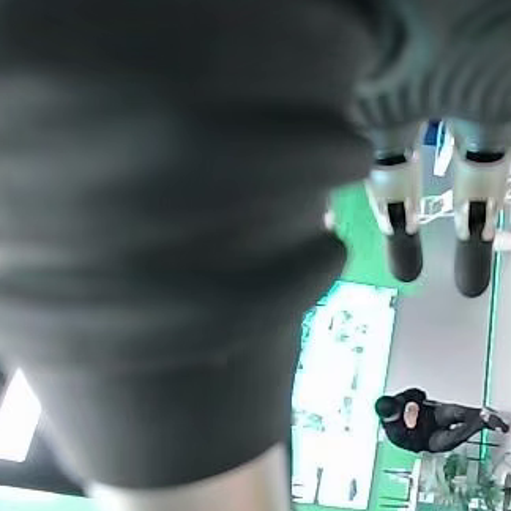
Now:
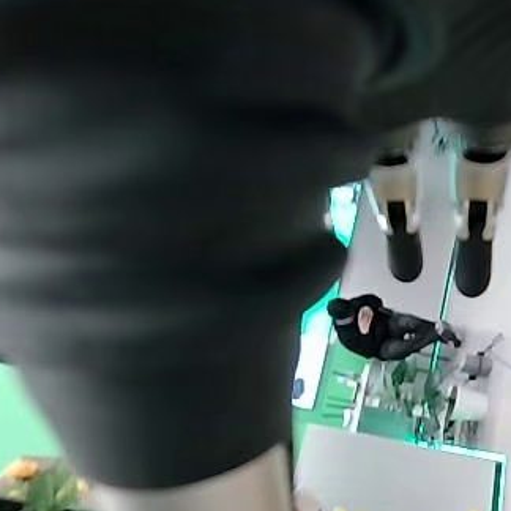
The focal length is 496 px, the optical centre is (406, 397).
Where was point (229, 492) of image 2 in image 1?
on the gripper
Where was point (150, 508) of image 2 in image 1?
on the gripper
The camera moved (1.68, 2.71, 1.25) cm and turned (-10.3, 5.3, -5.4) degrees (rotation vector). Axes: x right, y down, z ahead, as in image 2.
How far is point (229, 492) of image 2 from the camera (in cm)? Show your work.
Match in image 1: it moves with the camera, so can't triangulate
Depth by eye ≈ 7.0 cm
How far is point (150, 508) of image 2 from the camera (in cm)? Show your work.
Match in image 1: it moves with the camera, so can't triangulate
Depth by eye ≈ 6.8 cm
